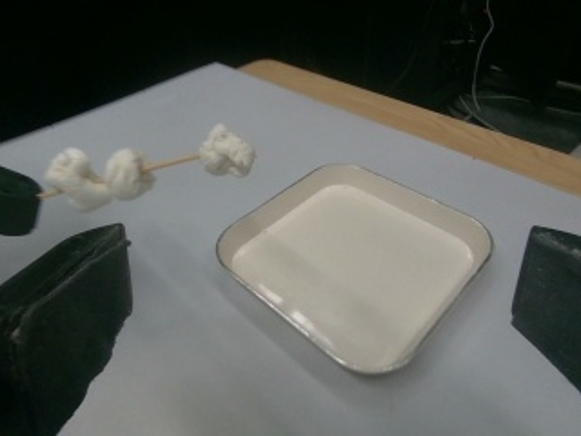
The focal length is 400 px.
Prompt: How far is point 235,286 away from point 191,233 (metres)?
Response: About 0.068 m.

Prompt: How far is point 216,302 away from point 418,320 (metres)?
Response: About 0.128 m.

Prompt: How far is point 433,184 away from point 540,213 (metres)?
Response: About 0.083 m.

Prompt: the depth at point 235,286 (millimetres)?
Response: About 271 mm.

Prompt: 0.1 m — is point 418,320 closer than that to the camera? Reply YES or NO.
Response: NO.

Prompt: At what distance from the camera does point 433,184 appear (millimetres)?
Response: About 347 mm.

